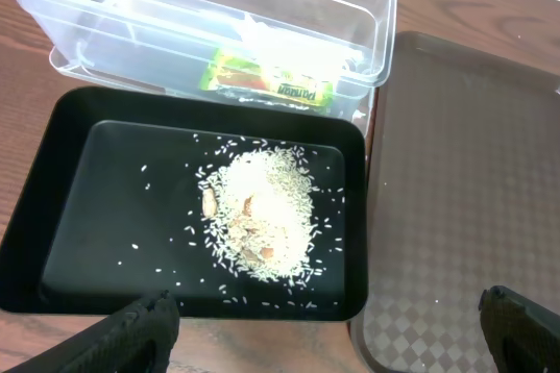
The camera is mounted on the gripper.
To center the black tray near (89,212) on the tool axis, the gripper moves 21 cm to the left and 8 cm down.
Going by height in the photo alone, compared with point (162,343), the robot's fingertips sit higher.
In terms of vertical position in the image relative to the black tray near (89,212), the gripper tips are further down.
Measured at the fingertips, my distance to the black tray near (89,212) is 28 cm.
